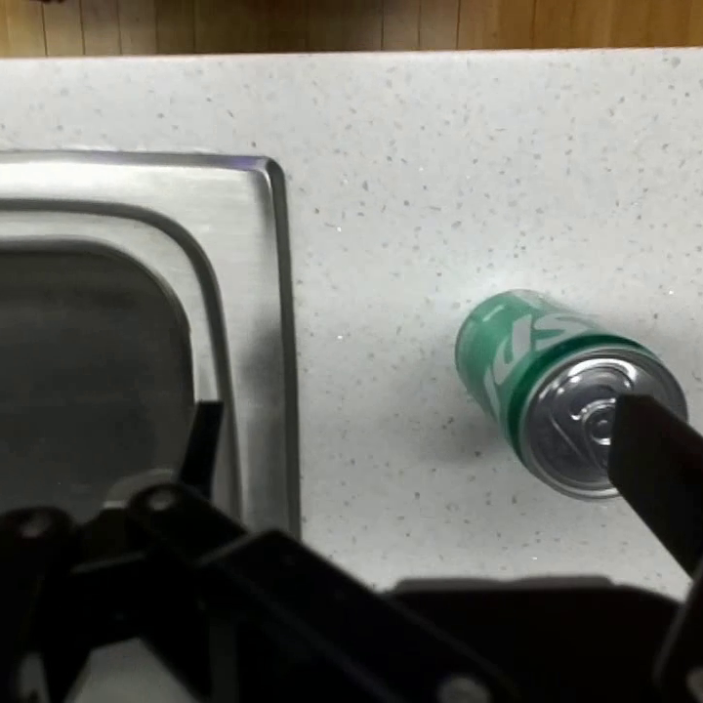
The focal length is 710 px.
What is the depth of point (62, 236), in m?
0.33
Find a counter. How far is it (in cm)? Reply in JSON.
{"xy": [396, 196], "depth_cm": 31.8}
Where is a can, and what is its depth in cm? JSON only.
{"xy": [561, 391], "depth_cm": 23.4}
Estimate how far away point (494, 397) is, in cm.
26.7
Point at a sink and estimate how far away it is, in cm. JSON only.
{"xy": [245, 255], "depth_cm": 32.3}
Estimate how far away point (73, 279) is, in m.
0.46
